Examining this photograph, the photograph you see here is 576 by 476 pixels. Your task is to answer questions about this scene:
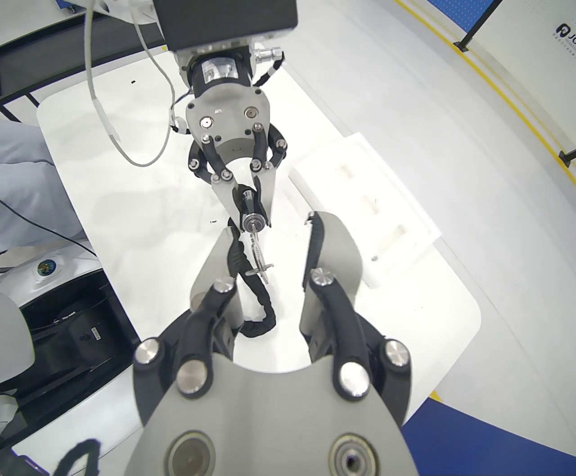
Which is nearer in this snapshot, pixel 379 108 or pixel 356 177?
pixel 356 177

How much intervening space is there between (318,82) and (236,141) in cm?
154.6

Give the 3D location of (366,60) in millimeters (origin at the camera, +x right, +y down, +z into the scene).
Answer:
(658, -1277, 1560)

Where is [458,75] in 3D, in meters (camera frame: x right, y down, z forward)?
(1.587, -1.358, 1.735)

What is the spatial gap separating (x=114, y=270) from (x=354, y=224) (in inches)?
18.31

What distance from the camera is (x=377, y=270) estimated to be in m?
0.421

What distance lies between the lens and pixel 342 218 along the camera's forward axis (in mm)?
443

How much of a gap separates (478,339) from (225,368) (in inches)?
62.51

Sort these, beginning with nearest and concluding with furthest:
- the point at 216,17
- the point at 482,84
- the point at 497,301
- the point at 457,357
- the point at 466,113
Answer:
the point at 216,17
the point at 457,357
the point at 497,301
the point at 466,113
the point at 482,84

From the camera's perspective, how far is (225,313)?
78 millimetres

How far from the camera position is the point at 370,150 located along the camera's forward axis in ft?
1.599

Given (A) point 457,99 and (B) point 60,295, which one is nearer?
(B) point 60,295

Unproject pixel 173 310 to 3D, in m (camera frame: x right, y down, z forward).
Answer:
(-0.189, 0.145, 0.374)

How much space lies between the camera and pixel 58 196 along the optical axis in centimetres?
50.9

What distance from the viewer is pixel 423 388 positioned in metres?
0.398

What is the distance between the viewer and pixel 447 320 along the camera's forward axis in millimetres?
450

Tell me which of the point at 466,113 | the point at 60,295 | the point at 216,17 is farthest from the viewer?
the point at 466,113

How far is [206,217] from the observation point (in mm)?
433

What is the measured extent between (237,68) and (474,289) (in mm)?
1576

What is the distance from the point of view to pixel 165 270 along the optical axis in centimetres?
39.2

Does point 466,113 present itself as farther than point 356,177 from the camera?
Yes

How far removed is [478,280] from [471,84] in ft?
5.801

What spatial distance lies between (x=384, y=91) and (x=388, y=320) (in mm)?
1667
